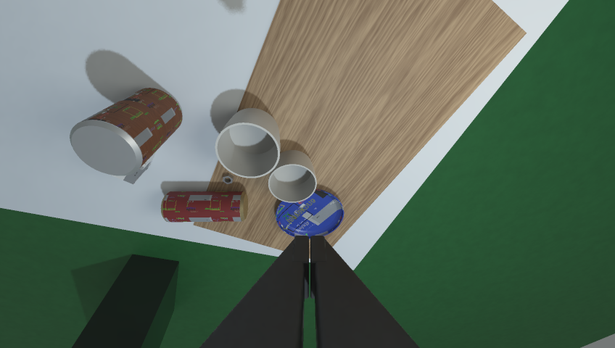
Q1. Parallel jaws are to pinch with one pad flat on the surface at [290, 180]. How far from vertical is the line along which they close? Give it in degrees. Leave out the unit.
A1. 0

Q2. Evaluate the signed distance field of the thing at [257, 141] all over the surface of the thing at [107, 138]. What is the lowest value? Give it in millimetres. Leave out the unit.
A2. 62

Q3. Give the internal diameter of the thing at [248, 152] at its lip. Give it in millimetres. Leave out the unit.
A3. 80

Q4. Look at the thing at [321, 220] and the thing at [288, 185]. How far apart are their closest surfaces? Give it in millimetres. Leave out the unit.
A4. 8

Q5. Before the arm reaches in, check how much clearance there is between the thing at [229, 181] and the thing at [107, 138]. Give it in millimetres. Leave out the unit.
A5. 102

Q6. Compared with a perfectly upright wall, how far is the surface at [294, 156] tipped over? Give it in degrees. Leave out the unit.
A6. 4

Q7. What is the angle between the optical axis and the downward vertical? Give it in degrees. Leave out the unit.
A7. 35

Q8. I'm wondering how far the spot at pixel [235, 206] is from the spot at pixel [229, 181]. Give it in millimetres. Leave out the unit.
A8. 48

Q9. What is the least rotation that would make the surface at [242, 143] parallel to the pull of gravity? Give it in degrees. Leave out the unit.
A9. 90

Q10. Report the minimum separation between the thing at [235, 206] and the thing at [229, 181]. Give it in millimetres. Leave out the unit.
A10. 13

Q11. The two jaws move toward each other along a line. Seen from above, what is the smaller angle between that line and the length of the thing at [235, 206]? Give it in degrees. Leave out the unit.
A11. 3

